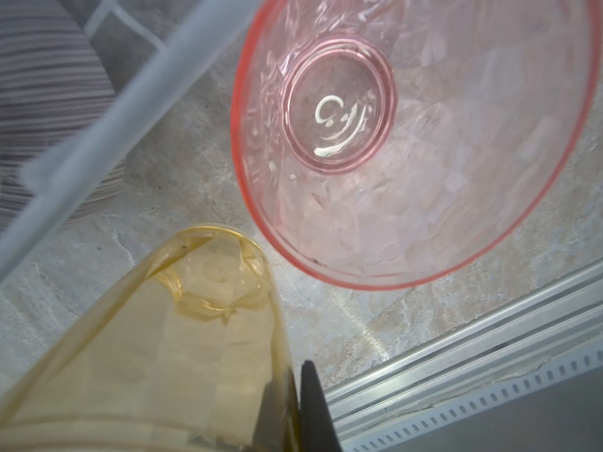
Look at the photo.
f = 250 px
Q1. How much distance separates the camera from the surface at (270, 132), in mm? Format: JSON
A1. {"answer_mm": 145}

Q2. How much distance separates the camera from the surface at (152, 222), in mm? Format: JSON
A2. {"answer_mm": 163}

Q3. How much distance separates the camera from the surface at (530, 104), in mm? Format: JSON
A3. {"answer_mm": 150}

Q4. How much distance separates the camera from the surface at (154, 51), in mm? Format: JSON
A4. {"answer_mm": 123}

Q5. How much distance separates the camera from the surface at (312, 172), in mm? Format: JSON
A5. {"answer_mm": 157}

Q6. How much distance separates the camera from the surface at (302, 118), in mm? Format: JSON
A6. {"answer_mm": 143}

